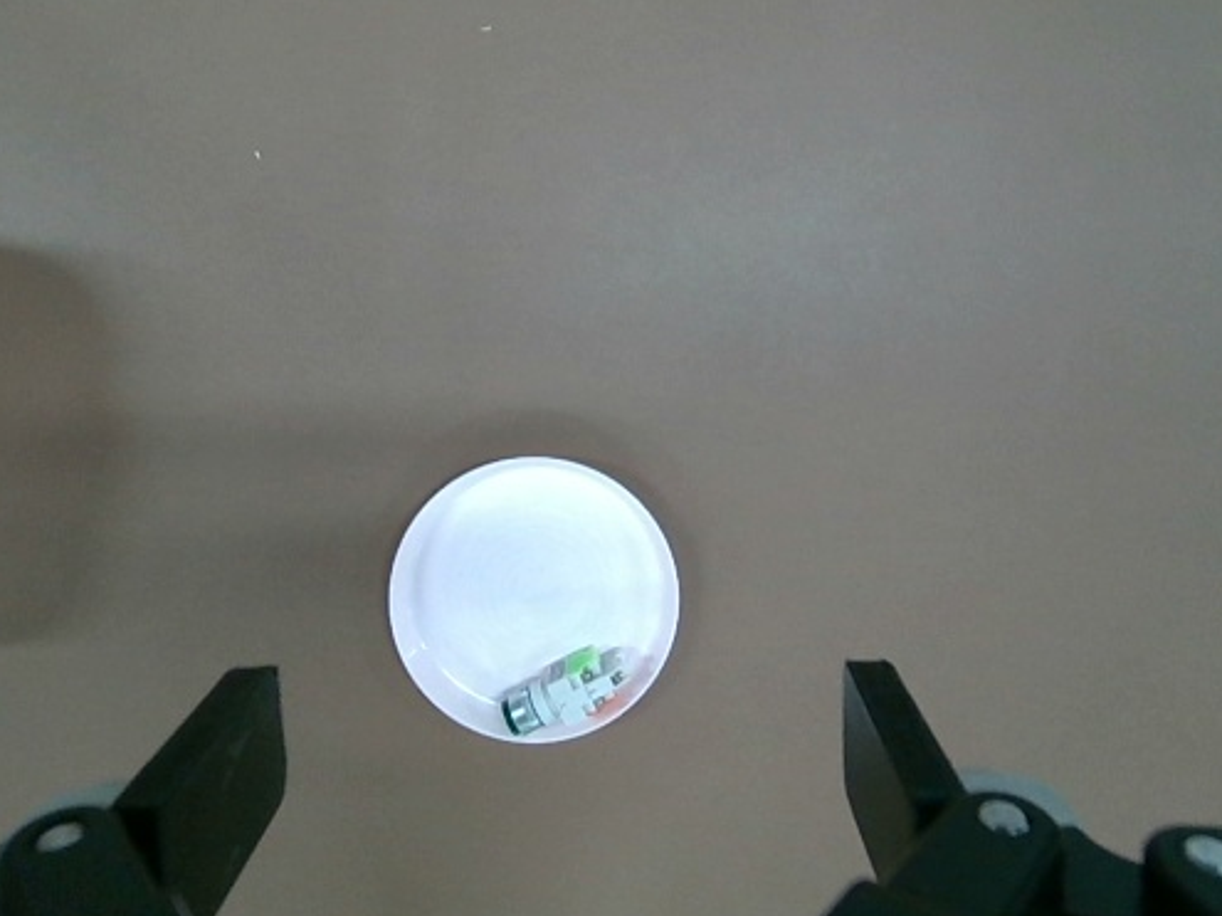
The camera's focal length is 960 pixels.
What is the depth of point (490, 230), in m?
0.62
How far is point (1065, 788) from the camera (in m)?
0.64
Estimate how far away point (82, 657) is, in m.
0.62
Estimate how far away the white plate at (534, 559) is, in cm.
61.4
